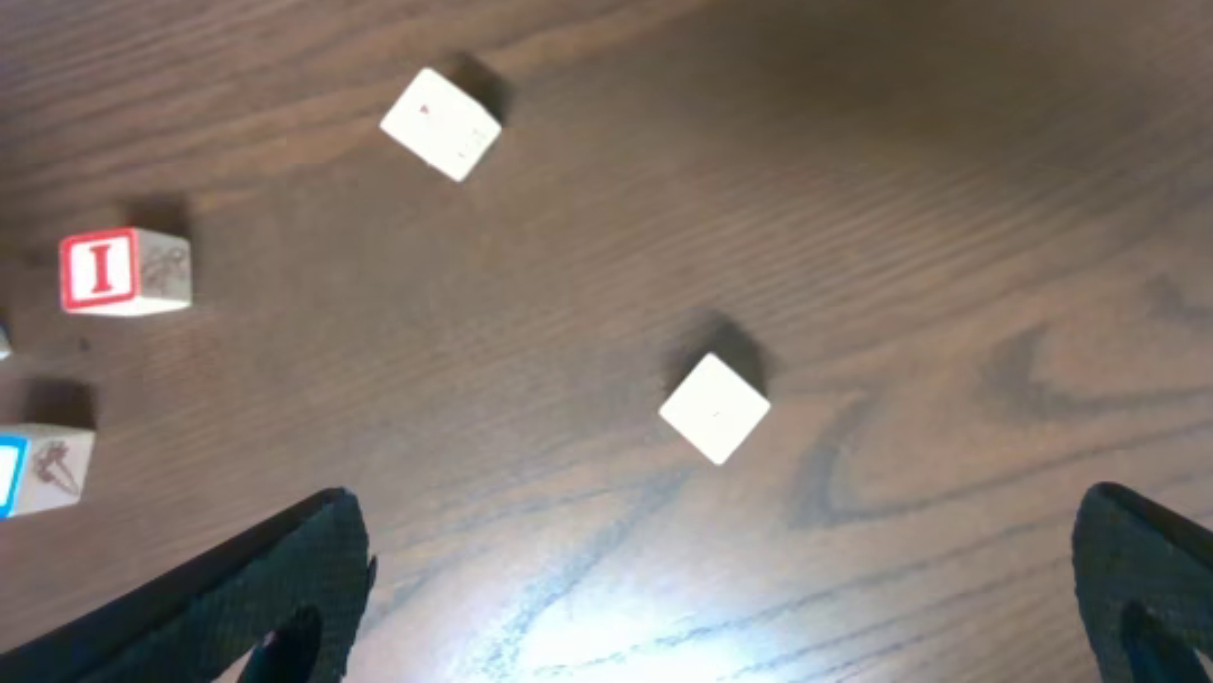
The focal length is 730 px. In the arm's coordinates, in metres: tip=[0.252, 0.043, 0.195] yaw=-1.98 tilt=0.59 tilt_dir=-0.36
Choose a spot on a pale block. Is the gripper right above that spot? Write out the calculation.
Pale block: pixel (712, 410)
Going straight down, the gripper lands at: (726, 447)
Error right in the image ≈ -0.006 m
Error up in the image ≈ 0.014 m
Image right, in the arm's axes = (cos(yaw), sin(yaw)) = (cos(-1.98), sin(-1.98)) = (-0.398, -0.917)
Image up, in the arm's axes = (-sin(yaw), cos(yaw)) = (0.917, -0.398)
Move = error right × image right + error up × image up = -0.006 × (-0.398, -0.917) + 0.014 × (0.917, -0.398) = (0.015, 0.000) m
Goal = tip + move = (0.252, 0.043) + (0.015, 0.000) = (0.267, 0.043) m
Length of the move = √(0.015² + 0.000²) = 0.015 m
Lined up (within 0.02 m)? 0.015 < 0.02, so yes
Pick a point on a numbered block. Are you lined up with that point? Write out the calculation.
Numbered block: pixel (126, 267)
Going straight down, the gripper lands at: (726, 447)
Error right in the image ≈ -0.236 m
Error up in the image ≈ 0.066 m
Image right, in the arm's axes = (cos(yaw), sin(yaw)) = (cos(-1.98), sin(-1.98)) = (-0.398, -0.917)
Image up, in the arm's axes = (-sin(yaw), cos(yaw)) = (0.917, -0.398)
Move = error right × image right + error up × image up = -0.236 × (-0.398, -0.917) + 0.066 × (0.917, -0.398) = (0.154, 0.190) m
Goal = tip + move = (0.252, 0.043) + (0.154, 0.190) = (0.406, 0.233) m
Length of the move = √(0.154² + 0.190²) = 0.245 m
Lined up (within 0.02 m)? 0.245 ≥ 0.02, so no
